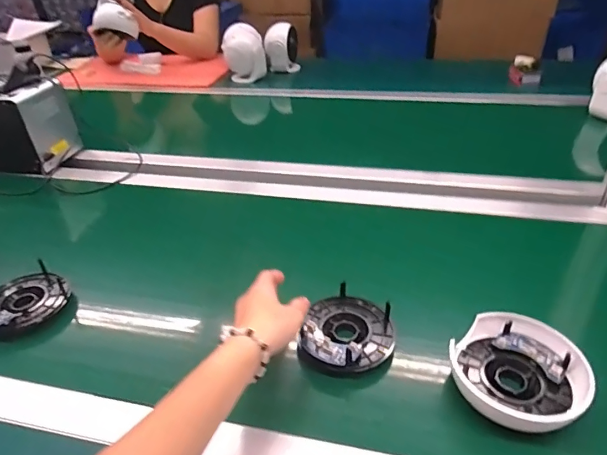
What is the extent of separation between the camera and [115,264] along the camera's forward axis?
1038 millimetres

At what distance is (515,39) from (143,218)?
2230 mm

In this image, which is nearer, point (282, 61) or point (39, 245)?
point (39, 245)

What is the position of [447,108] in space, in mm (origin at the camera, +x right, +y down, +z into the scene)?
(407, -336, 1249)

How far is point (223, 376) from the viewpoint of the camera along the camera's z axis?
0.320 meters

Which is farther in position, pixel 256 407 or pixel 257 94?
pixel 257 94

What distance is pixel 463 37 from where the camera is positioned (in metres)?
2.361

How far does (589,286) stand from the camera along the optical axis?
759 millimetres

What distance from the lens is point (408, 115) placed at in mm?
1312

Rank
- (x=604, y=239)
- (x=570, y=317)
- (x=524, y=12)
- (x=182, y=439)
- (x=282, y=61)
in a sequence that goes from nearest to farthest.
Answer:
(x=182, y=439)
(x=604, y=239)
(x=570, y=317)
(x=282, y=61)
(x=524, y=12)

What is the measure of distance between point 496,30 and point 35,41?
215.7 cm

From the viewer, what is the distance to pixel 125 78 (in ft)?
5.003

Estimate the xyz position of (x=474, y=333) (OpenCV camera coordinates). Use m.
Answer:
(0.174, 0.108, 0.450)

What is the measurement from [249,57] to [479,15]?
156.9cm

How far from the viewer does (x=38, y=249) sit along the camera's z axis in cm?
91.4

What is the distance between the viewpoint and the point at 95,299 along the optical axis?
3.465ft

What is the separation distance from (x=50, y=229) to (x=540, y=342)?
0.894 m

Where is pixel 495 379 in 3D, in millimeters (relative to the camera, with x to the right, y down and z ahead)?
(182, 144, 420)

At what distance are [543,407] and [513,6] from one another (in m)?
2.446

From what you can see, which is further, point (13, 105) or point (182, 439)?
point (13, 105)

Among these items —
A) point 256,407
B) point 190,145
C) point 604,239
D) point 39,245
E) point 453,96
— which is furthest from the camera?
point 190,145

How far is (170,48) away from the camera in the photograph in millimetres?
1510

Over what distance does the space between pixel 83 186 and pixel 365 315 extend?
26.98 inches
